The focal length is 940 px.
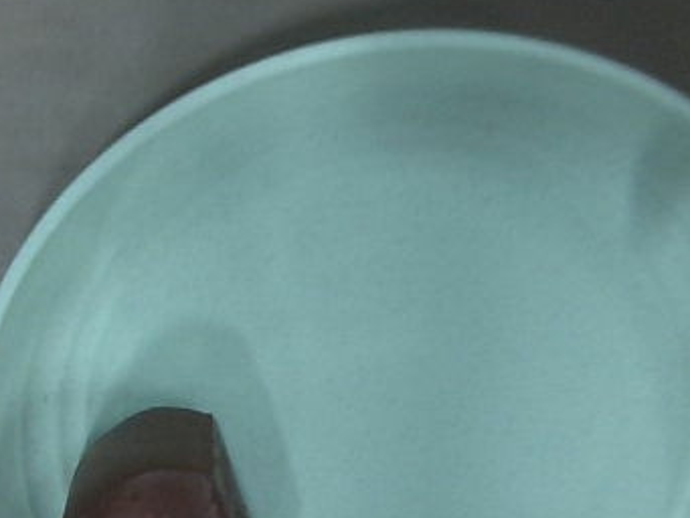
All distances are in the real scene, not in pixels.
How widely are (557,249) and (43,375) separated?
121 millimetres

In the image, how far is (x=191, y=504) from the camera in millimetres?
195

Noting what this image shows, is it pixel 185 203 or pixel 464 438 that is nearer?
pixel 185 203

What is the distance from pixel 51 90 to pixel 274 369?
3.21 inches

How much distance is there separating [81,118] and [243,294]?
54 mm

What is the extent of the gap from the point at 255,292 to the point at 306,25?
61mm

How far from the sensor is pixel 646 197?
0.688ft

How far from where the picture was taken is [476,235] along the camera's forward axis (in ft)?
0.708

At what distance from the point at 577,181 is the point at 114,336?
0.111 meters

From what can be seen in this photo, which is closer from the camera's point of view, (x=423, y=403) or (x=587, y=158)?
(x=587, y=158)

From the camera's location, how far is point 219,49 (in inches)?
7.89

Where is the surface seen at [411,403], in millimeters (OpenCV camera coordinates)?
(16, 35, 228)

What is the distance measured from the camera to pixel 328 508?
23.6 cm

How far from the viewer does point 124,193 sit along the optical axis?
0.192 meters

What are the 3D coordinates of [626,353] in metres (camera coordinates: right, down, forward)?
(0.067, 0.022, 0.228)

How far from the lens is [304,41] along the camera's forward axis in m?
0.201

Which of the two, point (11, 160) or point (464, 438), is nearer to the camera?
point (11, 160)

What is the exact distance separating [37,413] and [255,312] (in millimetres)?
55

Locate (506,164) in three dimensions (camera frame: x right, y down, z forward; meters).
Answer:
(0.036, -0.021, 0.209)

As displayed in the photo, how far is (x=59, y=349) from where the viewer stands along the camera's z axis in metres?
0.209

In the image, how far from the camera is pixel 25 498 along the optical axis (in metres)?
0.214
